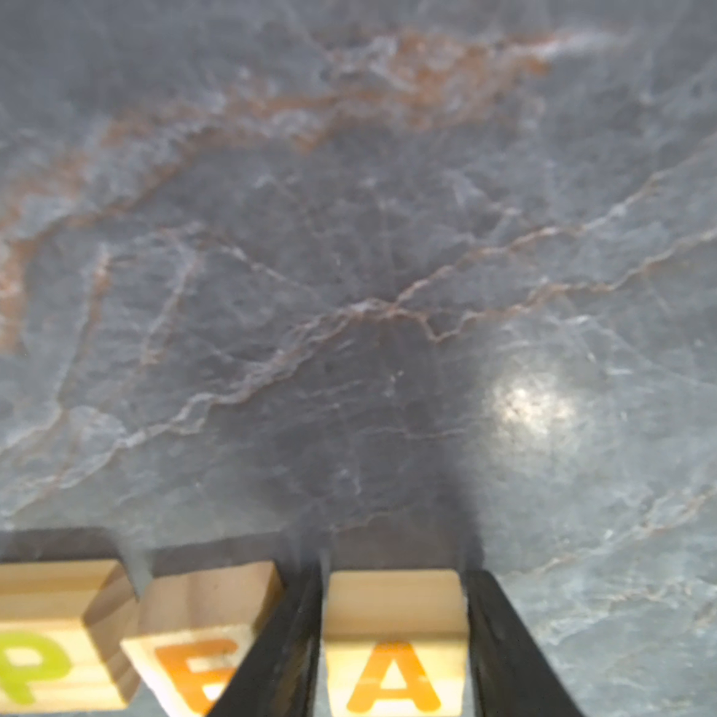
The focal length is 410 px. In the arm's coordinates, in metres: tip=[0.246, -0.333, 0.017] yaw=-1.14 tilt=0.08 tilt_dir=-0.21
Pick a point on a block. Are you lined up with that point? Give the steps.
Block: pixel (32, 631)
Going straight down, the gripper lands at: (381, 597)
Gap right in the image ≈ -0.071 m
Gap up in the image ≈ 0.006 m, ignoring height (the point only appears below the landing spot because of the viewpoint)
Image right, in the arm's axes = (cos(yaw), sin(yaw)) = (cos(-1.14), sin(-1.14)) = (0.418, -0.909)
Image up, in the arm's axes = (-sin(yaw), cos(yaw)) = (0.909, 0.418)
Move = gap right · image right + gap up · image up = -0.071 · (0.418, -0.909) + 0.006 · (0.909, 0.418) = (-0.024, 0.067) m
Target = tip + move = (0.246, -0.333) + (-0.024, 0.067) = (0.222, -0.266) m
Distance to move = √((-0.024)² + 0.067²) = 0.071 m
Lined up (within 0.02 m)? 0.071 ≥ 0.02, so no
